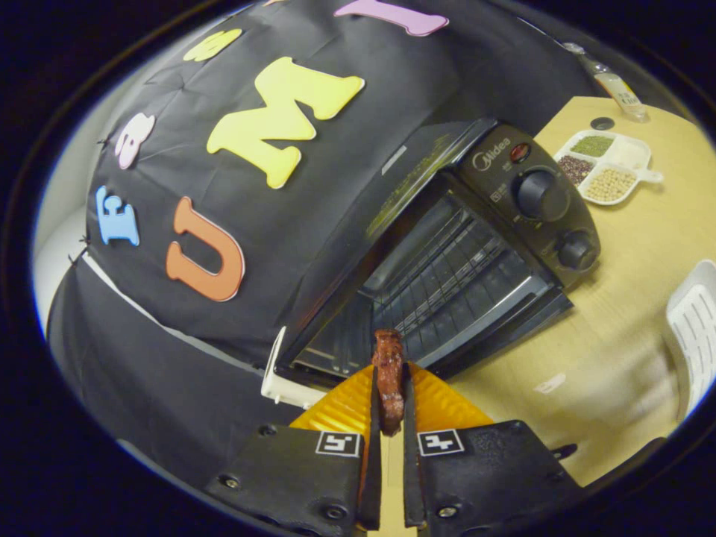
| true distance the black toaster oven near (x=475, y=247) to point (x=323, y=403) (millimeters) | 282 |
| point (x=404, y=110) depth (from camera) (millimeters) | 409 |
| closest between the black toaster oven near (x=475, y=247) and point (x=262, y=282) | black toaster oven near (x=475, y=247) |
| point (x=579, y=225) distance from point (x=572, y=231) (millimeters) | 10 |
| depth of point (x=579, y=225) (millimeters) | 125 |
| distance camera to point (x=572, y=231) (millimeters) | 130 |
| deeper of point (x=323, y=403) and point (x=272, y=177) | point (x=272, y=177) |
